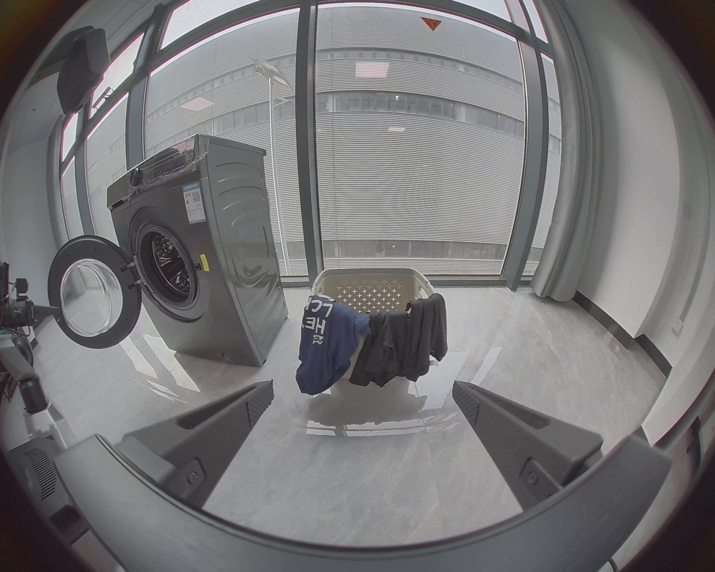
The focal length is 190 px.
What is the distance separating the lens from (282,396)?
24.45 inches

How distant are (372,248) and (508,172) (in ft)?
3.73

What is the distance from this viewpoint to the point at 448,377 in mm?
682

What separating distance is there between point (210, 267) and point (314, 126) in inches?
38.58

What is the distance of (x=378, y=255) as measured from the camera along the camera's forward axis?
1.33 metres

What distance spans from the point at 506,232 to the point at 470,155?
64.4 centimetres

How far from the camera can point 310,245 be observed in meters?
1.12

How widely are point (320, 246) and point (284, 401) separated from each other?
947 mm

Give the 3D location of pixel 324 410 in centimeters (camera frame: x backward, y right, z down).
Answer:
(-58.4, -11.4, 42.3)

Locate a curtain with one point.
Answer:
(566, 186)

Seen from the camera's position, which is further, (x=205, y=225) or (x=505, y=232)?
(x=505, y=232)

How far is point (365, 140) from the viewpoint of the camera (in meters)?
0.98

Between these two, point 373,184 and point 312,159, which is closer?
point 312,159

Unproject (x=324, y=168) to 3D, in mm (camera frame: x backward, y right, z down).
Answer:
(-1056, -202, -711)

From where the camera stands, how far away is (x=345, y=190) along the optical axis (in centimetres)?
112.5

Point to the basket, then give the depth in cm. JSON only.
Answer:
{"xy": [373, 291], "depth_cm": 78.3}

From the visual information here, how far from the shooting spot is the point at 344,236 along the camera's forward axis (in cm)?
126.8

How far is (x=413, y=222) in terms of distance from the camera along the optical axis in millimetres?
1220

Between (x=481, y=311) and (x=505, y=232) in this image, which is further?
(x=505, y=232)
